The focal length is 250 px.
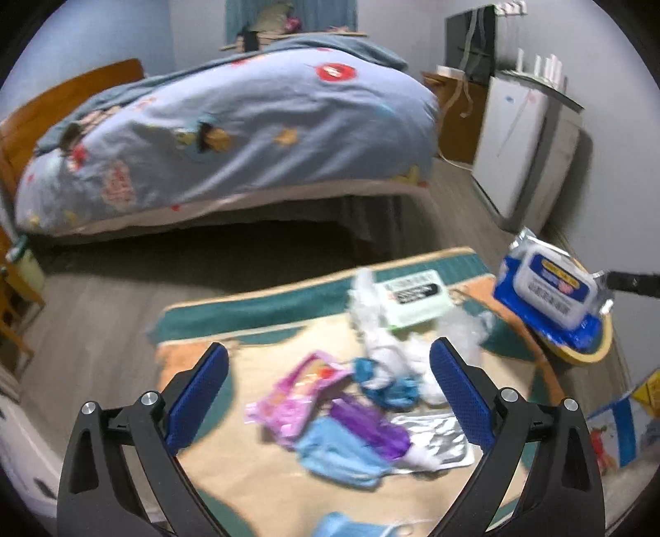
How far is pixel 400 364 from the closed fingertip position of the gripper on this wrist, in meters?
0.14

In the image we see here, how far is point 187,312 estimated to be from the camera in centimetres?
31.7

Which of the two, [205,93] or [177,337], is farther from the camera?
[205,93]

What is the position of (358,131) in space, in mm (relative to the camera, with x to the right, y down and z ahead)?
(48, -243, 385)

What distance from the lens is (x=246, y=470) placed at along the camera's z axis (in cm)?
19.2

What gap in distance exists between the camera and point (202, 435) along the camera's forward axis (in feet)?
0.70

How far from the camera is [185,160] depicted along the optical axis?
470mm

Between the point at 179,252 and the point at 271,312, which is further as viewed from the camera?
the point at 179,252

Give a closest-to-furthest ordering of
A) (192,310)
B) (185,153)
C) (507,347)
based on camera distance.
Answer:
1. (507,347)
2. (192,310)
3. (185,153)

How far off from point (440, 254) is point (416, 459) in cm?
30.9

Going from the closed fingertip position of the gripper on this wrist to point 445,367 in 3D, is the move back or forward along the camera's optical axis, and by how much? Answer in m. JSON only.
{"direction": "back", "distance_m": 0.036}

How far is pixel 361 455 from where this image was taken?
0.19 meters

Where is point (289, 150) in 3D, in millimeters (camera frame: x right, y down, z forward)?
(-75, -227, 431)

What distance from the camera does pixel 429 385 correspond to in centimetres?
24.2

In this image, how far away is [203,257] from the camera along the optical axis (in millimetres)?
731

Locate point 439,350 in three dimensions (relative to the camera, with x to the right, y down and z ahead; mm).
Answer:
(48, 34, 102)

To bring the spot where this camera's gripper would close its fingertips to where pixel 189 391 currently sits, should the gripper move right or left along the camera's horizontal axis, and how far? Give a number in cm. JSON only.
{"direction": "left", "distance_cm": 4.8}

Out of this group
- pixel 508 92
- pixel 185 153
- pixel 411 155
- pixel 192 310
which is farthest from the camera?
pixel 508 92

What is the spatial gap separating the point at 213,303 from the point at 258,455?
0.21 meters

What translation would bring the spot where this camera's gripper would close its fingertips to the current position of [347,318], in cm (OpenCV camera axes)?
(2.3, 2.3, 19.0)

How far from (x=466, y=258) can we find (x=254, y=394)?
37.3 centimetres

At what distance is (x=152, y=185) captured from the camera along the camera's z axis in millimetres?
501

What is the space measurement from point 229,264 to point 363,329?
55.6cm

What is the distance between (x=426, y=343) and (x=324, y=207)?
1.209 ft

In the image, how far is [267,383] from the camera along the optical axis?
0.868 feet

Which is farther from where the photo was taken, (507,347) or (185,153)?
(185,153)

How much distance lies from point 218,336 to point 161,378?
10.1cm
